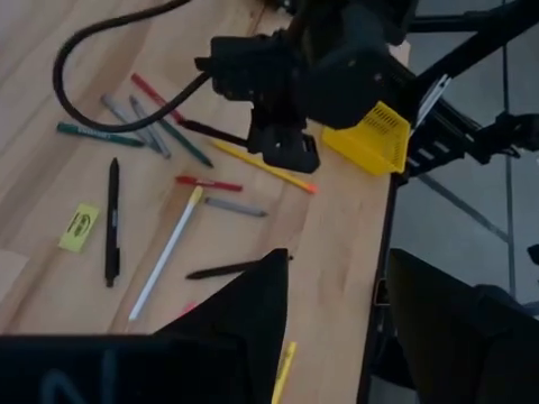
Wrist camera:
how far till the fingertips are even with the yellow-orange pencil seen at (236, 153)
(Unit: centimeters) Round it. 40
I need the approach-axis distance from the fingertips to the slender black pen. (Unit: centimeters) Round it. 26
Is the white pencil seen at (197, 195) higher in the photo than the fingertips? yes
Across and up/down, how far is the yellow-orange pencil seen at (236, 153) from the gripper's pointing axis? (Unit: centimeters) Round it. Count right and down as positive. -11, 5
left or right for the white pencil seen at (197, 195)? left
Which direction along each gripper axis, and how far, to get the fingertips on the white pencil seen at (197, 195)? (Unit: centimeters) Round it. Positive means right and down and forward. -15, 9, 34
